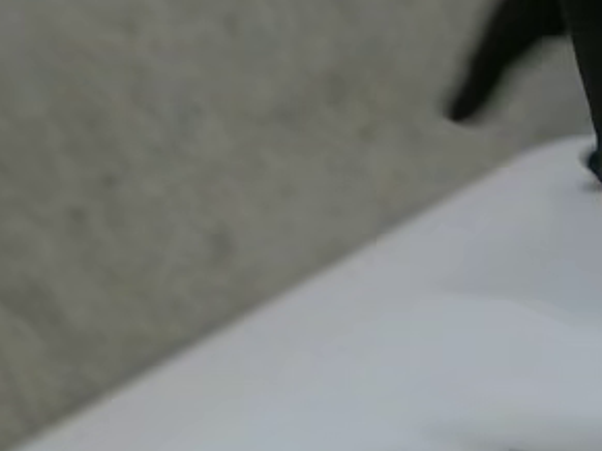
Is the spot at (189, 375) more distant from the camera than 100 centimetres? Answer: no
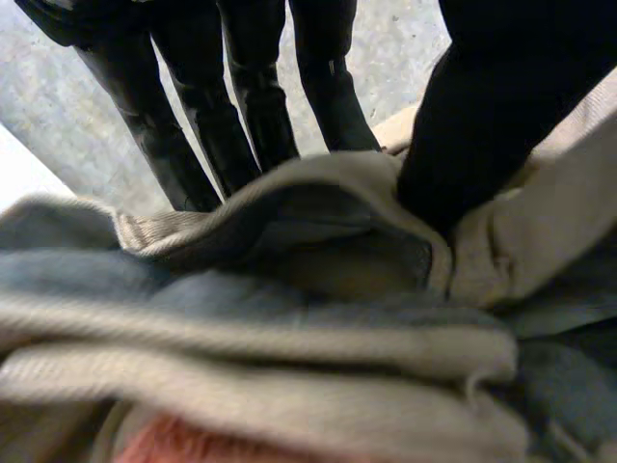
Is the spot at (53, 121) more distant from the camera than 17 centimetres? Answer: yes
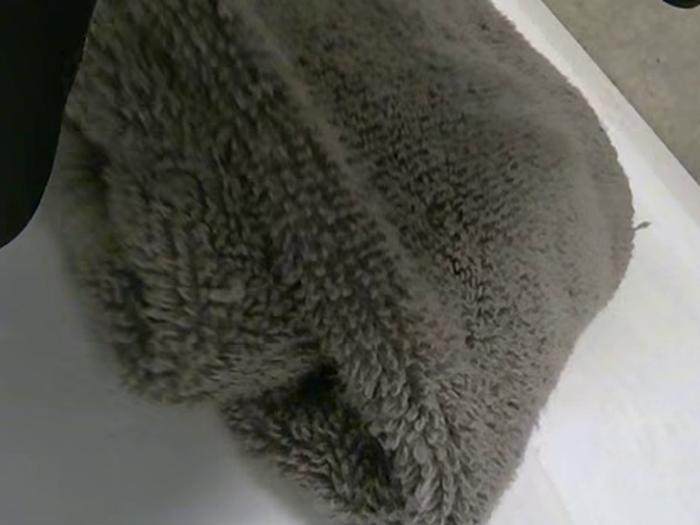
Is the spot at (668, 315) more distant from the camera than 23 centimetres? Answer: yes
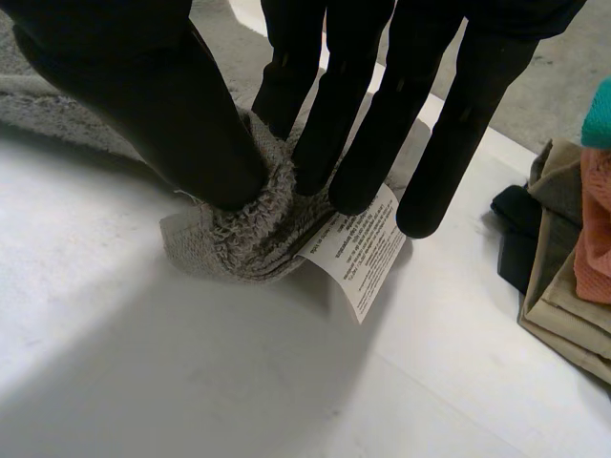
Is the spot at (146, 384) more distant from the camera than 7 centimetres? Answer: yes
